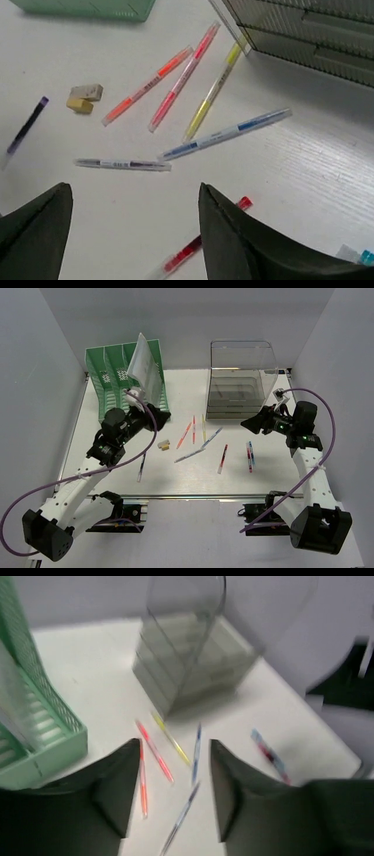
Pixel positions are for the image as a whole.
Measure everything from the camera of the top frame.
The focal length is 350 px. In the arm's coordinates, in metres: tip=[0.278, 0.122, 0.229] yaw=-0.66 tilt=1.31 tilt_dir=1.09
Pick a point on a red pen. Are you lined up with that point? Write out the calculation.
Red pen: pixel (194, 245)
Going straight down, the gripper lands at: (270, 243)
Offset right in the image ≈ -0.075 m
Offset up in the image ≈ 0.002 m
Image right, in the arm's axes = (cos(yaw), sin(yaw)) = (cos(-0.66), sin(-0.66)) = (0.790, -0.613)
Image up, in the arm's axes = (-sin(yaw), cos(yaw)) = (0.613, 0.790)
Move = offset right × image right + offset up × image up = -0.075 × (0.790, -0.613) + 0.002 × (0.613, 0.790) = (-0.058, 0.048) m
Goal = tip + move = (0.278, 0.122) + (-0.058, 0.048) = (0.220, 0.170) m
Distance to move = √((-0.058)² + 0.048²) = 0.075 m
Lined up (within 0.02 m)? 0.075 ≥ 0.02, so no
